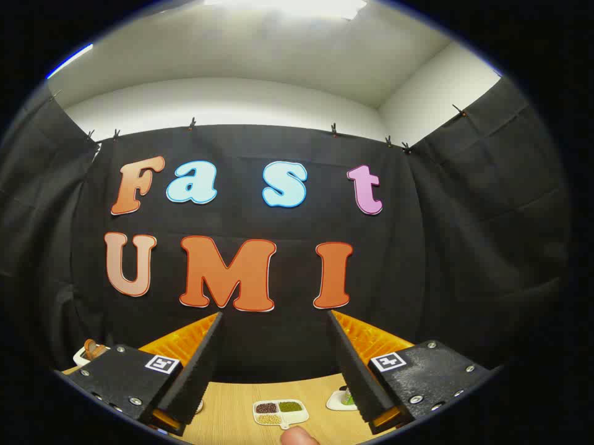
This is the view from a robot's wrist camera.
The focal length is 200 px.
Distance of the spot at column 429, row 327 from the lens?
The distance from the camera to the spot at column 429, row 327 is 71.4 cm.
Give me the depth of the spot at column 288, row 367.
In this image, the depth of the spot at column 288, row 367 is roughly 60.4 cm.
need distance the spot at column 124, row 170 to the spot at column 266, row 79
The distance separating the spot at column 124, row 170 and the spot at column 266, row 79 is roughly 173.3 cm.
